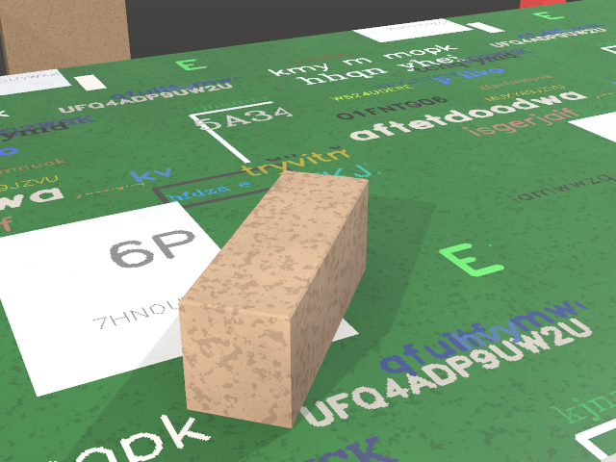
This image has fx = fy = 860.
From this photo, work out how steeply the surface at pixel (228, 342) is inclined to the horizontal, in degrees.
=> 90°.
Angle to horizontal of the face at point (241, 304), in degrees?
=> 2°.
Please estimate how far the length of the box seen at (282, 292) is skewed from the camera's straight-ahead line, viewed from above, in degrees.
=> 16°.
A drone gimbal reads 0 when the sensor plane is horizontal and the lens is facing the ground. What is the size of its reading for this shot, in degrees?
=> 63°.
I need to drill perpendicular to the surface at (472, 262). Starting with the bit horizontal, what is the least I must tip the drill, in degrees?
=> 90°.
